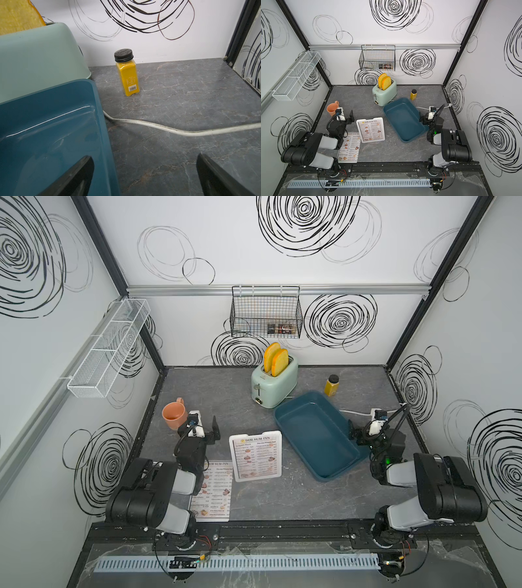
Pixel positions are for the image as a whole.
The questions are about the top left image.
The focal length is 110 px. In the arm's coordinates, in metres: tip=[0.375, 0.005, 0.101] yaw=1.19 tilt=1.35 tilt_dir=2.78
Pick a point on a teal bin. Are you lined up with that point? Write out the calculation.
Teal bin: at (42, 128)
Going straight down, the gripper lands at: (152, 191)
Gap right in the image: about -0.242 m
Gap up in the image: about 0.108 m
Image right, in the arm's axes = (cos(yaw), sin(yaw)) = (cos(1.19), sin(1.19)) = (0.372, 0.928)
Image up, in the arm's axes = (-sin(yaw), cos(yaw)) = (-0.928, 0.372)
Move = gap right * image right + gap up * image up = -0.242 * (0.372, 0.928) + 0.108 * (-0.928, 0.372) = (-0.190, -0.184) m
Goal = tip + move = (0.375, 0.005) + (-0.190, -0.184) = (0.185, -0.179) m
Length of the move = sqrt((-0.190)^2 + (-0.184)^2) = 0.264 m
Lined up (within 0.02 m)? 0.264 >= 0.02, so no
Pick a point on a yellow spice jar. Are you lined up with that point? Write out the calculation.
Yellow spice jar: at (128, 74)
Going straight down, the gripper lands at: (152, 191)
Gap right in the image: about -0.045 m
Gap up in the image: about 0.195 m
Image right, in the arm's axes = (cos(yaw), sin(yaw)) = (cos(1.19), sin(1.19)) = (0.372, 0.928)
Image up, in the arm's axes = (-sin(yaw), cos(yaw)) = (-0.928, 0.372)
Move = gap right * image right + gap up * image up = -0.045 * (0.372, 0.928) + 0.195 * (-0.928, 0.372) = (-0.198, 0.031) m
Goal = tip + move = (0.375, 0.005) + (-0.198, 0.031) = (0.177, 0.036) m
Length of the move = sqrt((-0.198)^2 + 0.031^2) = 0.200 m
Lined up (within 0.02 m)? 0.200 >= 0.02, so no
